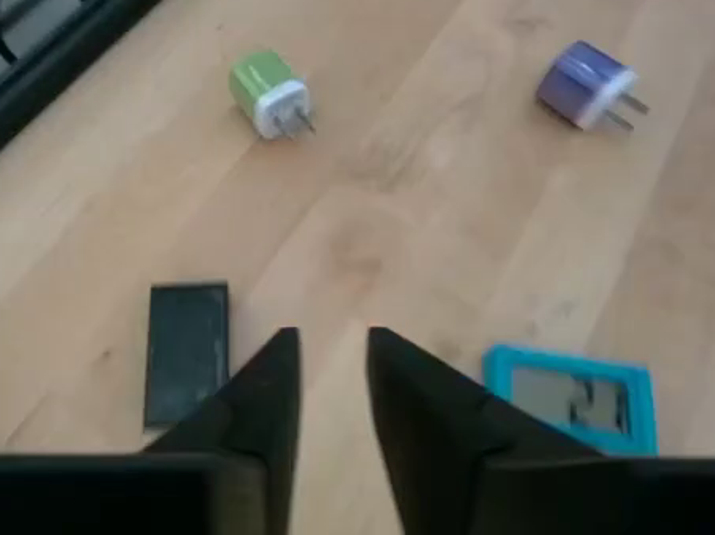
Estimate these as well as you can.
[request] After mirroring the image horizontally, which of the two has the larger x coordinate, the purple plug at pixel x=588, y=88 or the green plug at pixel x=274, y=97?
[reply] the green plug
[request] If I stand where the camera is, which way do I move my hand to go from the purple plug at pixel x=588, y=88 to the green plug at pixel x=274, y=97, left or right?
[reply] left
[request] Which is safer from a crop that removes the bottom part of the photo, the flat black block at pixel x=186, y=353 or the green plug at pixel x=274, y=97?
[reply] the green plug
